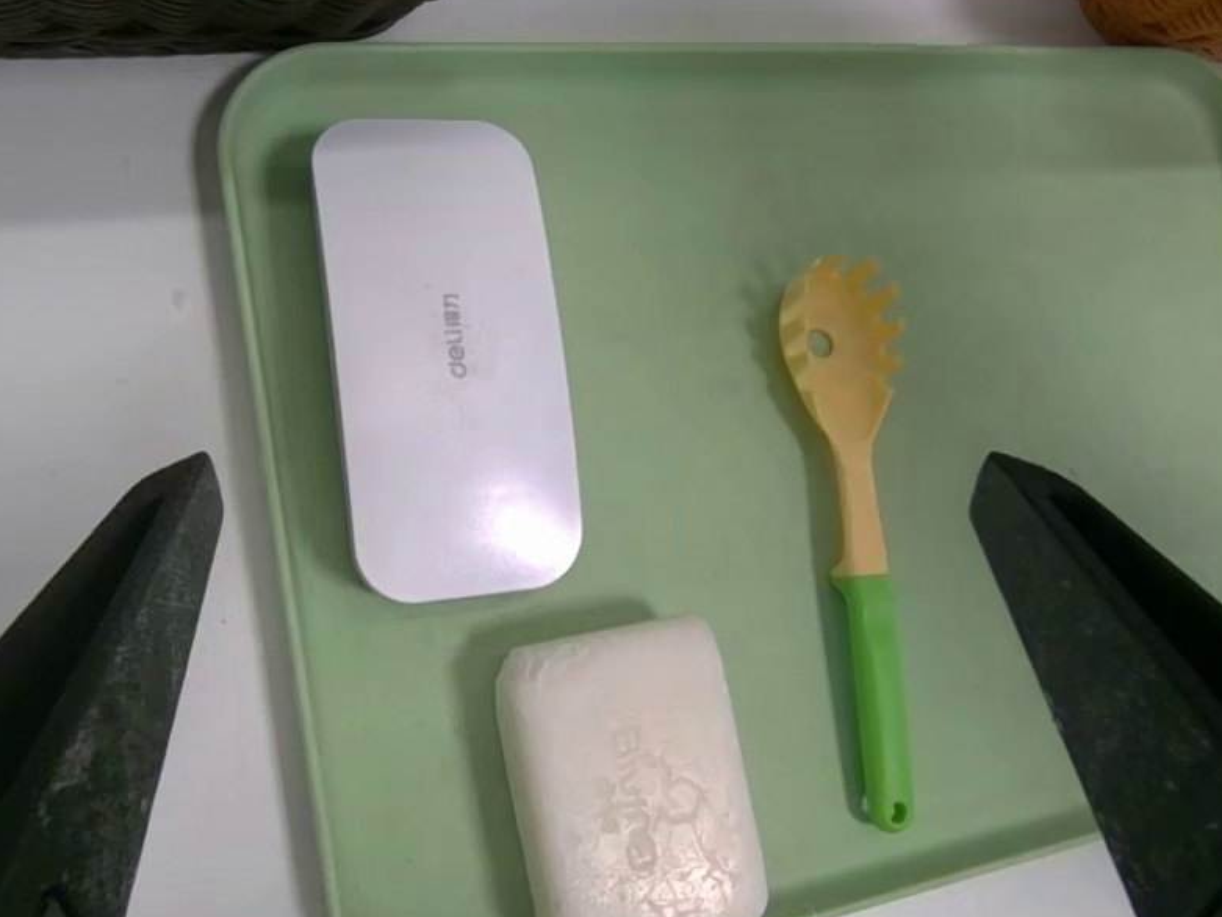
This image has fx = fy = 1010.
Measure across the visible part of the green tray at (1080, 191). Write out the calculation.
Actual size ≈ 27.5 cm
Edge pixels: (740, 46), (879, 900)
Size in pixels = √((879 − 740)² + (900 − 46)²) = 865 px
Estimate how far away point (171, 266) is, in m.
0.280
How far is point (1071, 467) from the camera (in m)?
0.348
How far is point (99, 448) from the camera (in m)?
0.268
